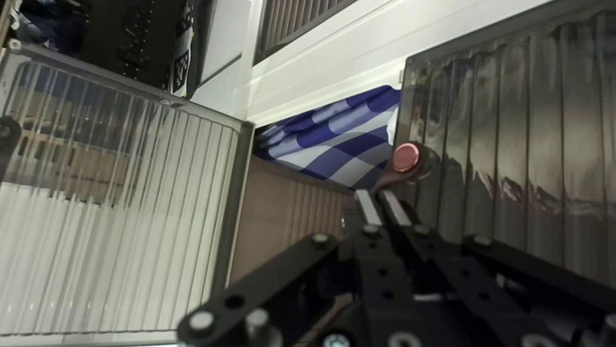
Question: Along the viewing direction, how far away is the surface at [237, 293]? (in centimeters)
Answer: Around 9.4 cm.

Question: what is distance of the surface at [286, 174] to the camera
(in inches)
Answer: I'd say 16.4 in.

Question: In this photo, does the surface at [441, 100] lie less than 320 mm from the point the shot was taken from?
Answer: yes

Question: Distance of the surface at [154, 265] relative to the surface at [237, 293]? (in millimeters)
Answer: Best guess: 235 mm.

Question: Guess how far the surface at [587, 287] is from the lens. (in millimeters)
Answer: Depth: 99 mm.

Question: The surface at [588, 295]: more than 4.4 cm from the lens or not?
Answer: yes

